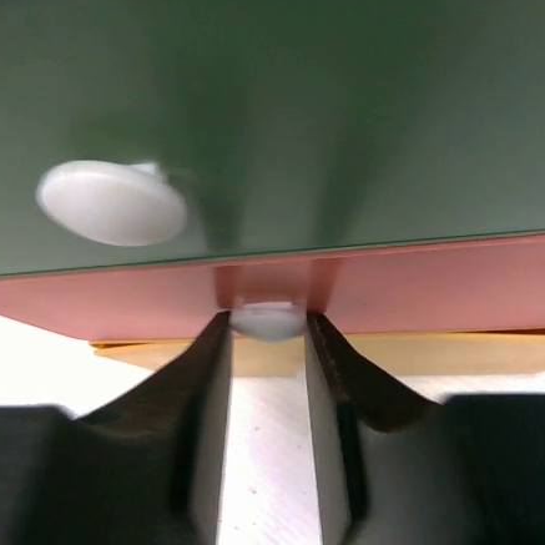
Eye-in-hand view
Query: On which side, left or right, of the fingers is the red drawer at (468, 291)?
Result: right
